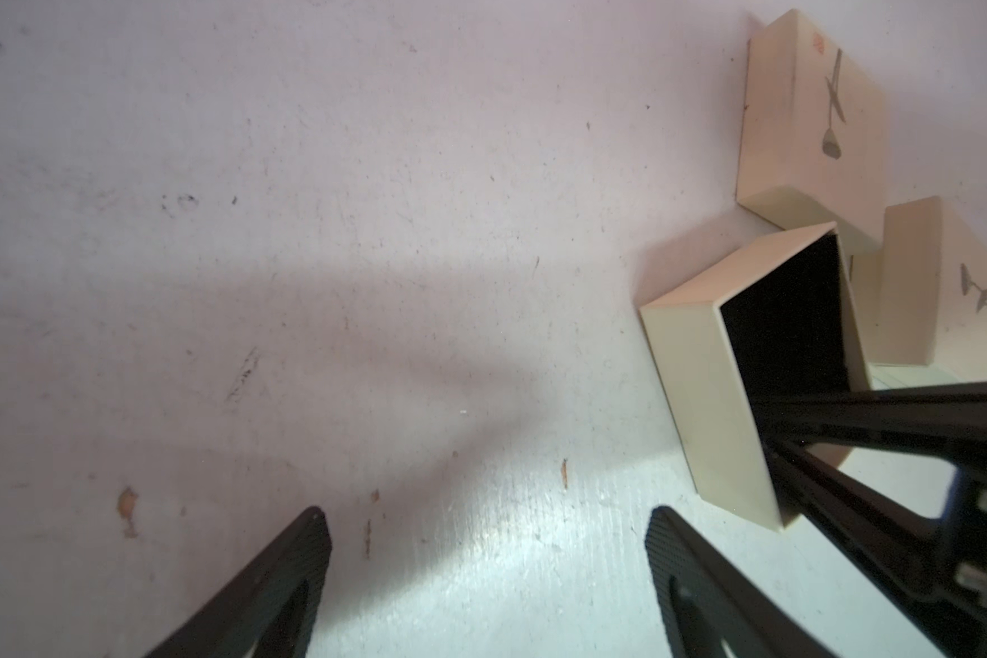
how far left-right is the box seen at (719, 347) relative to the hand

Right by 8.1 cm

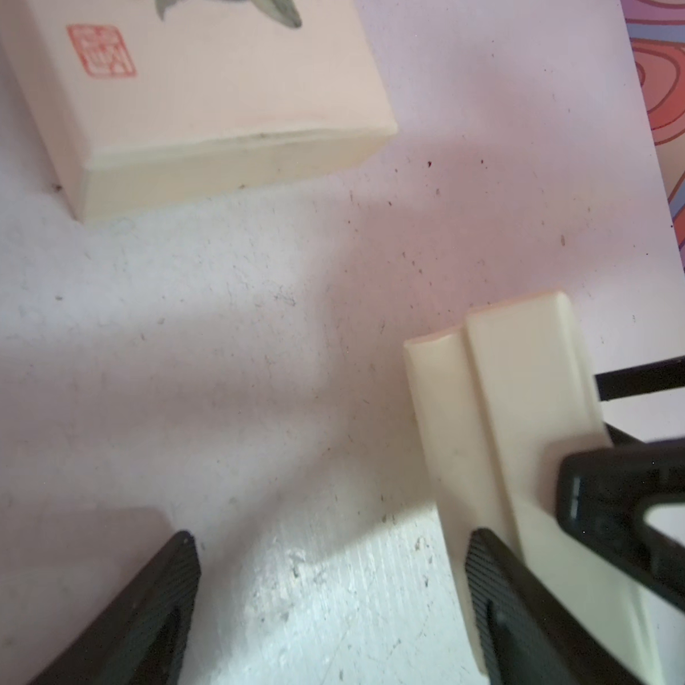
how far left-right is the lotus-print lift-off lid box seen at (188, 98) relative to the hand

Left by 2.9 cm

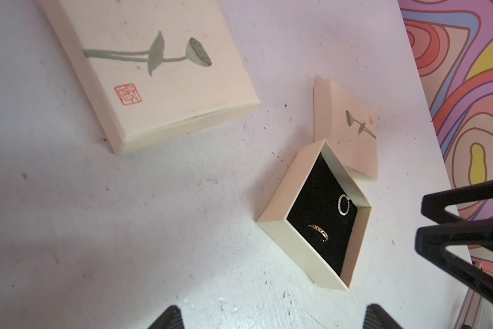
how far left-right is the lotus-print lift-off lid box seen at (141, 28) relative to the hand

Left by 6.5 cm

